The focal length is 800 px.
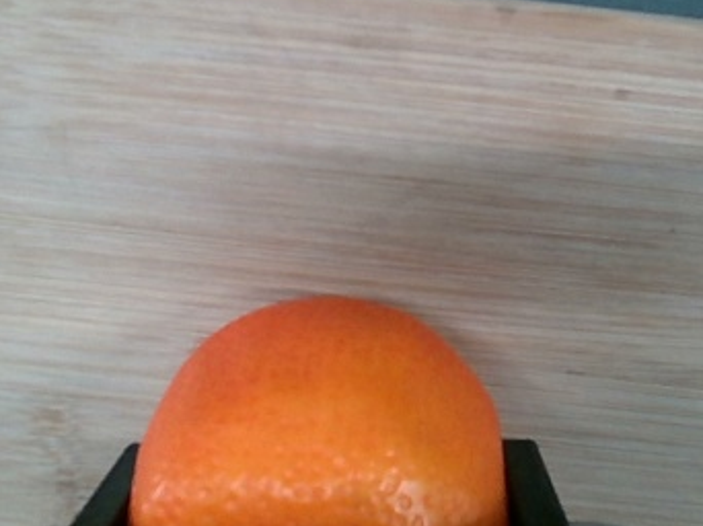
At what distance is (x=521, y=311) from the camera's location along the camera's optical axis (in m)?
0.16

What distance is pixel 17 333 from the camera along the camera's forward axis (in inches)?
6.86

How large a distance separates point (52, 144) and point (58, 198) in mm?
11

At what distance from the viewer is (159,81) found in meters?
0.15

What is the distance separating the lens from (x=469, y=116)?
15.0 cm

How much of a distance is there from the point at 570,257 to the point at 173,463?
0.08 m

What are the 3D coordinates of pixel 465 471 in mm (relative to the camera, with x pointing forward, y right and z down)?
(128, 18, 33)

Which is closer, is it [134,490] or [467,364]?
[134,490]

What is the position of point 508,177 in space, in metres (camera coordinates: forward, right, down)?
(0.154, 0.031, -0.017)

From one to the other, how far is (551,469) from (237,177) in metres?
0.09

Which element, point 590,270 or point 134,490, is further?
point 590,270

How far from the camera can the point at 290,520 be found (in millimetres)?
120

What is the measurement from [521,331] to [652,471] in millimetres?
45

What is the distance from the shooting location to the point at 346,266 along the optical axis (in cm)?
16.3

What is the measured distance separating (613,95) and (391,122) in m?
0.04

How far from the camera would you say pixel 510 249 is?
15.9 centimetres

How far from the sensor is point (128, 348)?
173 mm

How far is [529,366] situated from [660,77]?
0.06 m

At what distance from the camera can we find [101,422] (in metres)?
0.18

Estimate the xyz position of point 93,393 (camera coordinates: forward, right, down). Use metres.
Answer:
(0.178, -0.056, 0.028)
